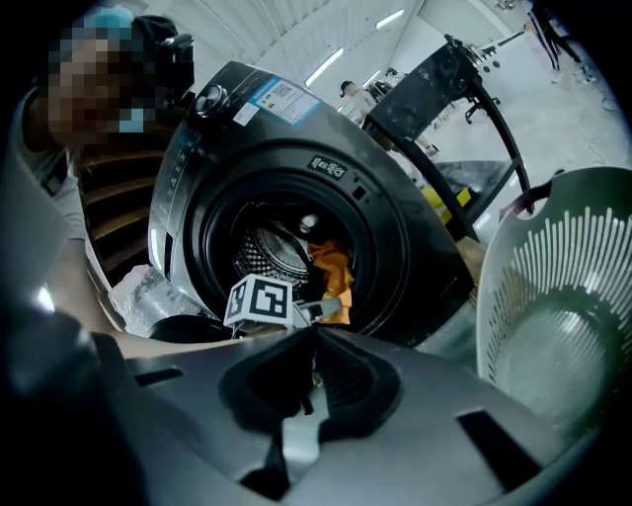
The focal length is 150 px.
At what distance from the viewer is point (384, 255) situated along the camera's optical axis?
0.269m

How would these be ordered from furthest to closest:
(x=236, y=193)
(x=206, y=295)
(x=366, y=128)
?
(x=366, y=128)
(x=206, y=295)
(x=236, y=193)

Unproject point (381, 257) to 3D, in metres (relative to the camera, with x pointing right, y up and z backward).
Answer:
(0.120, -0.007, -0.272)

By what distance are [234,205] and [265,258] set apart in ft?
1.644

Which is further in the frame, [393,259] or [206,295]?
[206,295]

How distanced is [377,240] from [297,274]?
592 millimetres

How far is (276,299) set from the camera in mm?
196

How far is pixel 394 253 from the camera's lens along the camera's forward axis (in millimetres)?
265

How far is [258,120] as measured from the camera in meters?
0.177

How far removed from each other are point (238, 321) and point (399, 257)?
290mm

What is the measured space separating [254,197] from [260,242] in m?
0.507

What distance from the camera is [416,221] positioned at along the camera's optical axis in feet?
0.787

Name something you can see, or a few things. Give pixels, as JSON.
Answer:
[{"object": "orange cloth", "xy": [332, 268]}]

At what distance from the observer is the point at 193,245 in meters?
0.273

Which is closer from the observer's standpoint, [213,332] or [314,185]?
[314,185]

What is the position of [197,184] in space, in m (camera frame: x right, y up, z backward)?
(-0.222, 0.128, -0.216)

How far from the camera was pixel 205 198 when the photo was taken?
23.3 cm

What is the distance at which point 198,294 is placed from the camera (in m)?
0.312
